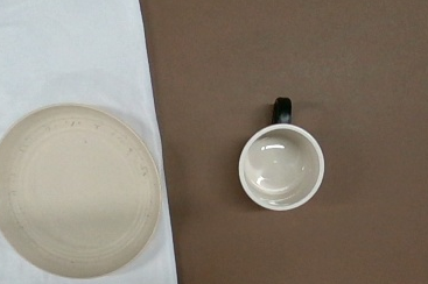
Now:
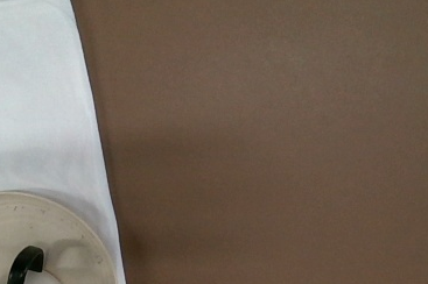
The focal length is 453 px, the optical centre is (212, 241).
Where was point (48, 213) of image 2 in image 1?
[101, 128]
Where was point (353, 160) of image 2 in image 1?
[375, 78]
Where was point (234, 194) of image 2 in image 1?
[267, 111]
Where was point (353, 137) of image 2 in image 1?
[375, 57]
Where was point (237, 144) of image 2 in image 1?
[269, 65]
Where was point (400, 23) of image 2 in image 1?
out of view
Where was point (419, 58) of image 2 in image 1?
out of view
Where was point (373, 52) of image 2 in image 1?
out of view
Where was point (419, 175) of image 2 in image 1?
out of view
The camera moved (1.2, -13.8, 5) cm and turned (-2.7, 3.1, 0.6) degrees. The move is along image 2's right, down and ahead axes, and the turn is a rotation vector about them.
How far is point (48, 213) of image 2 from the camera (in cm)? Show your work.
Same point in image 1: (101, 128)
Lens distortion: small
Without the rotation = (101, 128) rotated by (2.7, -3.1, -0.6) degrees = (72, 104)
Shift in y = 104 - 213 = -109 px
Pixels from centre = 104 - 241 = -137 px
Depth = (focal length × move down - pixels from centre × move ahead) / shift = (453 × (-13.8) - (-137) × 5) / (-109) = (-6251.4 - (-685)) / (-109) = -5566.4 / (-109) = 51.1 cm
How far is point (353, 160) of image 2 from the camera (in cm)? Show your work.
Same point in image 1: (375, 78)
Lens distortion: small
Without the rotation = (375, 78) rotated by (2.7, -3.1, -0.6) degrees = (349, 55)
Shift in y = 55 - 160 = -105 px
Pixels from centre = 55 - 241 = -186 px
Depth = (focal length × move down - pixels from centre × move ahead) / shift = (453 × (-13.8) - (-186) × 5) / (-105) = (-6251.4 - (-930)) / (-105) = -5321.4 / (-105) = 50.7 cm
